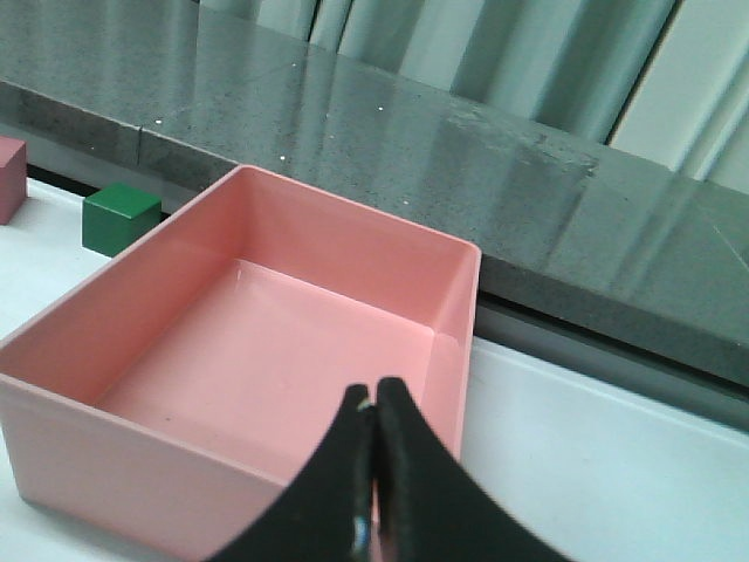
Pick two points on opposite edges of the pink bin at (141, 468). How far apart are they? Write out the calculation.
Real size ~ 35.9 cm
Opposite edges: (8, 447), (479, 260)
Size in pixels = sqrt((479 - 8)**2 + (447 - 260)**2) = 507 px
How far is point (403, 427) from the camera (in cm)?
9.2
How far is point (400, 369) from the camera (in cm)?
49.8
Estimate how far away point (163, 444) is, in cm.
26.7
